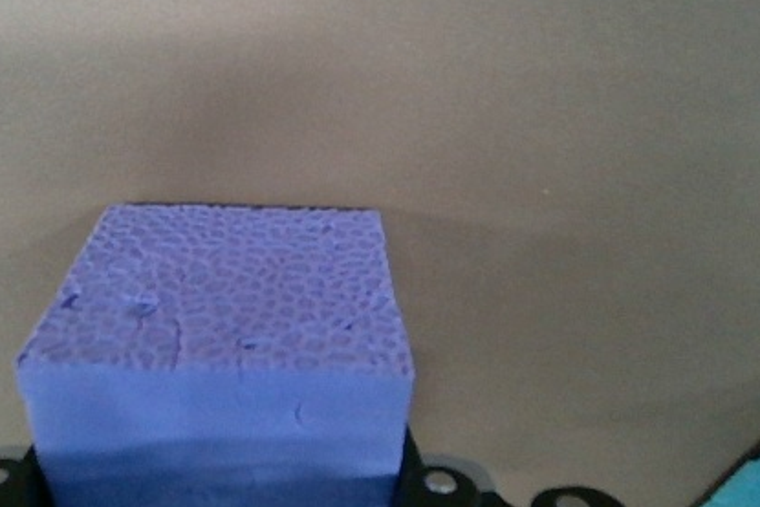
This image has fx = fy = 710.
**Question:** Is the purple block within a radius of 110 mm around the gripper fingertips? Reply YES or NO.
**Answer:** YES

